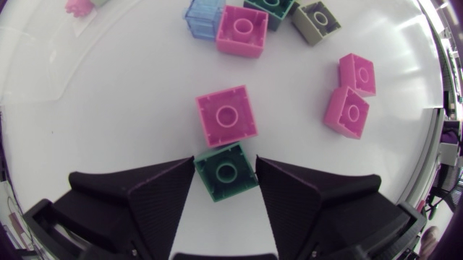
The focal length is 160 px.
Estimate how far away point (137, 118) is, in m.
0.12
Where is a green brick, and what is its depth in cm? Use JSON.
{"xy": [224, 169], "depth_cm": 10.3}
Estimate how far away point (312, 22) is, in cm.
10.3
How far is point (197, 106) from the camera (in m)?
0.10
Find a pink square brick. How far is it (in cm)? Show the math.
Position in the image: (224, 105)
Edges: (219, 92), (233, 142)
Span in pixels = sqrt((233 - 219)^2 + (142 - 92)^2) = 52 px
True span ≈ 3.1 cm
Depth = focal length * true span / span in pixels = 160 * 3.1 / 52 = 9.5 cm
